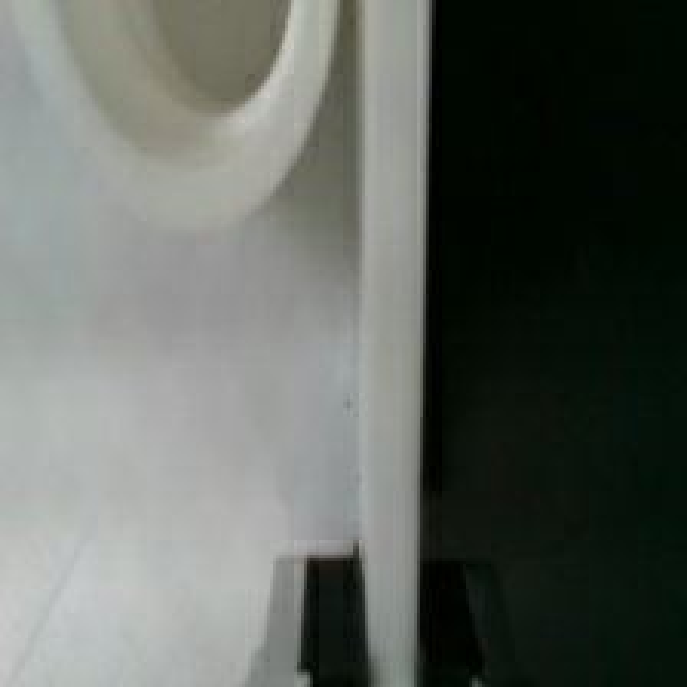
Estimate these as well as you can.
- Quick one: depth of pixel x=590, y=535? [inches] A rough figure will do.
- About 4 inches.
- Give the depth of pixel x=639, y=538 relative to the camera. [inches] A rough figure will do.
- About 4 inches.
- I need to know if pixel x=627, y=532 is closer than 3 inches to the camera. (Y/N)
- N.
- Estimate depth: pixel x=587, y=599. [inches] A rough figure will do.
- About 4 inches.
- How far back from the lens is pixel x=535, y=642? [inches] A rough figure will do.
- About 4 inches.
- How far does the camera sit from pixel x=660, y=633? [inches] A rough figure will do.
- About 4 inches.
